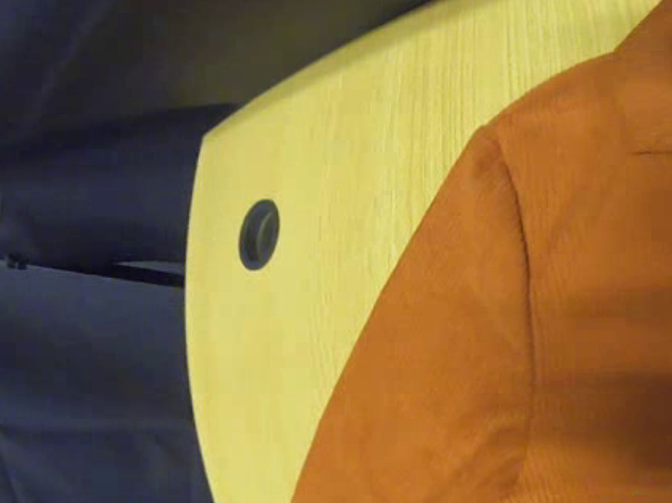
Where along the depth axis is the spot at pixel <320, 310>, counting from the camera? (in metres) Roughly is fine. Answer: 0.33 m
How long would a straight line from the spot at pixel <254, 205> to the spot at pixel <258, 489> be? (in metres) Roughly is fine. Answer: 0.25 m
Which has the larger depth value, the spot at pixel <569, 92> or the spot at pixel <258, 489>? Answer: the spot at pixel <258, 489>
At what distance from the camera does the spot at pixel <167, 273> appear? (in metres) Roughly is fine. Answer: 0.74 m
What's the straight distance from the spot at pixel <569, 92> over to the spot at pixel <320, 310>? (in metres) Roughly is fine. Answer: 0.21 m
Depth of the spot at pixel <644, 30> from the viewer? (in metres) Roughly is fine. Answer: 0.18 m
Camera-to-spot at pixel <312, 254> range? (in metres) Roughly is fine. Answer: 0.35 m
